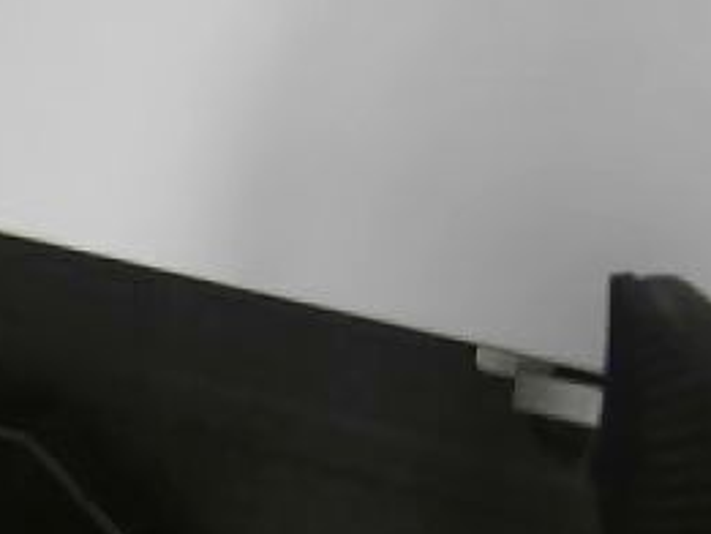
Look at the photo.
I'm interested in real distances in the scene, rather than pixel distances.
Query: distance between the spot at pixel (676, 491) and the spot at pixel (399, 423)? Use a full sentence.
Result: The straight-line distance between the spot at pixel (676, 491) and the spot at pixel (399, 423) is 1.064 meters.
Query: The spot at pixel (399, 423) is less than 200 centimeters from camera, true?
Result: Yes
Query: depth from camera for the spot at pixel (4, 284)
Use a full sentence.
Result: In camera coordinates, the spot at pixel (4, 284) has a depth of 1.161 meters.
